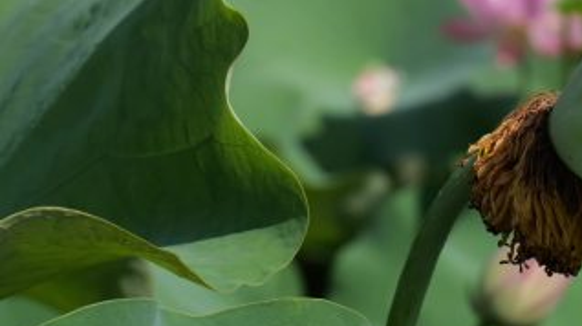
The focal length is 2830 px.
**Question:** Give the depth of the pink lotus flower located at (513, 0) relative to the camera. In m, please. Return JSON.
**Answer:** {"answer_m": 2.597}

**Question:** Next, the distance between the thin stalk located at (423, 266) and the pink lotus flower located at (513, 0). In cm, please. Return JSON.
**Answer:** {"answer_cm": 148.5}

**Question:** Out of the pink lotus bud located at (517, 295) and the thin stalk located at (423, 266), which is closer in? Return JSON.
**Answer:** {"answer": "thin stalk"}

